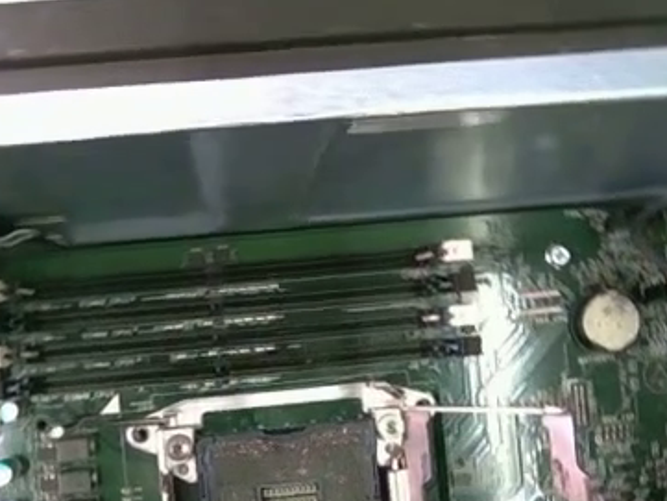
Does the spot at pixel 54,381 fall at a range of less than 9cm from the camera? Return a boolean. false
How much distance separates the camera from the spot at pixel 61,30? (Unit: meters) 0.096m
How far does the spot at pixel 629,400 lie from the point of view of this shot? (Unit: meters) 0.258m
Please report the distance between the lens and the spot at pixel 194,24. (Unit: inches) 3.8in
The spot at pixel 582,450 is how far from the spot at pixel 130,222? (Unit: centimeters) 16.9cm
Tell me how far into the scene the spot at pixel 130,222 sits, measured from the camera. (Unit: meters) 0.223m
